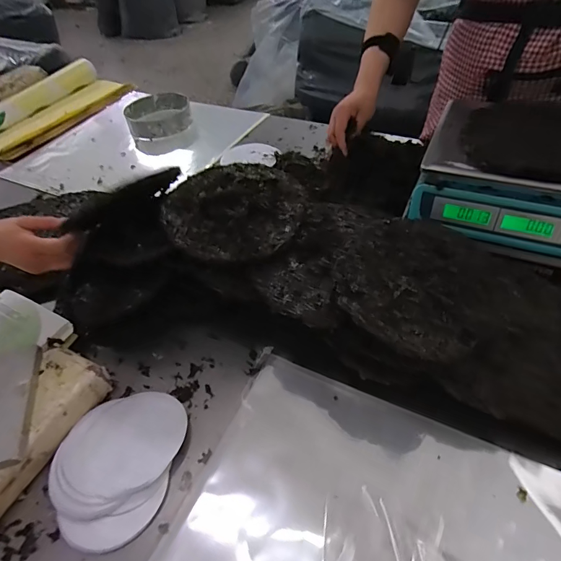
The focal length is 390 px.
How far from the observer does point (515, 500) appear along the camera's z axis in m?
0.415

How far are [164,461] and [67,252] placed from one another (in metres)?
0.319

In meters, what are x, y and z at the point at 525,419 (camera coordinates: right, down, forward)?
(0.269, 0.153, 0.434)

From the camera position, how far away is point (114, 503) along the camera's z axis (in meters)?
0.446

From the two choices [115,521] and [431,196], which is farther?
[431,196]

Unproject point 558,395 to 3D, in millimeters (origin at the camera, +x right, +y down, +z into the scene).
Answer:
(311, 128, 440)

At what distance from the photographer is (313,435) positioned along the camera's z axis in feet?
1.593

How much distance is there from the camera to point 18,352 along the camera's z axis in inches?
21.17

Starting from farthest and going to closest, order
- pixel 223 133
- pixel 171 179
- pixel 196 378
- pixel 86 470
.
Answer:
pixel 223 133
pixel 171 179
pixel 196 378
pixel 86 470

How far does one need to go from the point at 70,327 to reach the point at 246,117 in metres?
0.834

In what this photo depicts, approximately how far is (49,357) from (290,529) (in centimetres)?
38.2

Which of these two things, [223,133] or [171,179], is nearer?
[171,179]

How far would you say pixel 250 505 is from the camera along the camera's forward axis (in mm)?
445

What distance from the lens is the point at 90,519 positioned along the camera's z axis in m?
0.438

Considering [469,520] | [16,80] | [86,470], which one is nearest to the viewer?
[469,520]

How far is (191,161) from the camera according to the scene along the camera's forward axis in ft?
3.590

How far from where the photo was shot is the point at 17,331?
1.870 feet

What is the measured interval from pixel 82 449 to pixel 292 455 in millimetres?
258

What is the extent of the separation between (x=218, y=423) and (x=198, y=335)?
5.52 inches

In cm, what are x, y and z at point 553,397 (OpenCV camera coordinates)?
(30.5, 13.0, 44.0)

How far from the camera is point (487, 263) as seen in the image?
0.474 metres

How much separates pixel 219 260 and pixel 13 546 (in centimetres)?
39.0

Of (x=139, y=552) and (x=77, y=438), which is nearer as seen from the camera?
(x=139, y=552)
